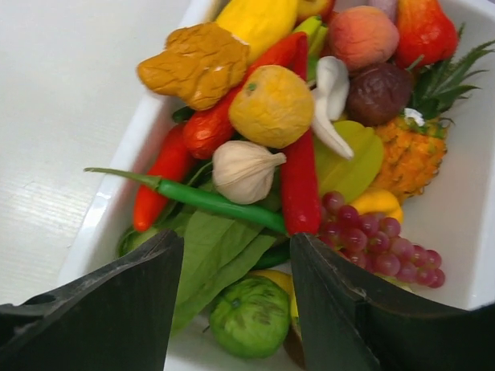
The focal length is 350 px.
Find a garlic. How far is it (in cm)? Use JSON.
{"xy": [244, 162], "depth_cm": 23.9}
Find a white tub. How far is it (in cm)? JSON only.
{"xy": [455, 217], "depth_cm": 32.1}
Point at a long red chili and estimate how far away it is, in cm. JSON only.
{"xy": [301, 205], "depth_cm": 26.0}
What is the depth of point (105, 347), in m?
0.067
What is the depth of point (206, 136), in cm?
27.3
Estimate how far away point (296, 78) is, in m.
0.239
